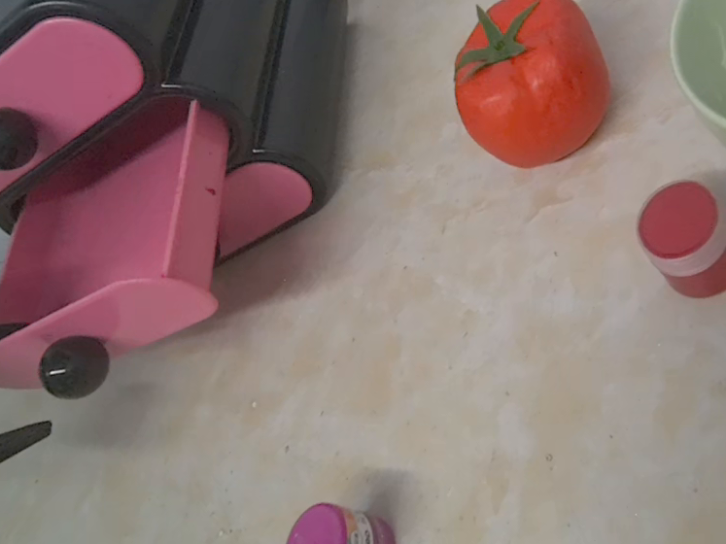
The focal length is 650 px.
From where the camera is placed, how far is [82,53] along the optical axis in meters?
0.356

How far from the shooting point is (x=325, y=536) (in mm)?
279

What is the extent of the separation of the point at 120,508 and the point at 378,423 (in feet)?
0.656

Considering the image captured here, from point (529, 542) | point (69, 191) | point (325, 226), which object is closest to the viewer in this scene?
point (529, 542)

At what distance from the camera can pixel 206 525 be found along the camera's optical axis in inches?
15.31

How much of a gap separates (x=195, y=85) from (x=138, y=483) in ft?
0.741

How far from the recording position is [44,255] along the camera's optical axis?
0.452 m

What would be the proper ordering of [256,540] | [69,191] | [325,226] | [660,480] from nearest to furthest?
[660,480], [256,540], [325,226], [69,191]

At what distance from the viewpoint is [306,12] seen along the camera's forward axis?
1.520 feet

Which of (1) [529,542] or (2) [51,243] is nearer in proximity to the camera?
(1) [529,542]

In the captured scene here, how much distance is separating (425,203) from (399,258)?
3.3cm

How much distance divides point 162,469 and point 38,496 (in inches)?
5.36

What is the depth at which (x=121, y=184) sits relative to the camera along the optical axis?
1.427 ft

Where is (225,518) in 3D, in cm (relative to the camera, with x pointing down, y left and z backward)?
(11.7, 6.4, -38.1)

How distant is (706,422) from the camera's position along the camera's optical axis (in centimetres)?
21.7

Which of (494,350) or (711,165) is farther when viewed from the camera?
(494,350)

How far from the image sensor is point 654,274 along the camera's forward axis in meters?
0.253

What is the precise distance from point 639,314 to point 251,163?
0.242 m

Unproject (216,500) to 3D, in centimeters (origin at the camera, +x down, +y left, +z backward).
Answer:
(11.1, 7.0, -39.1)

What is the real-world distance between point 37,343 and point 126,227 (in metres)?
0.069

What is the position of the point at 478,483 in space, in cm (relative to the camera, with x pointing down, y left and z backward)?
(8.1, -5.0, -27.7)

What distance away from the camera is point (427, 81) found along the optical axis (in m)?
0.423

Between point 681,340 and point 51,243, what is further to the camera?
point 51,243
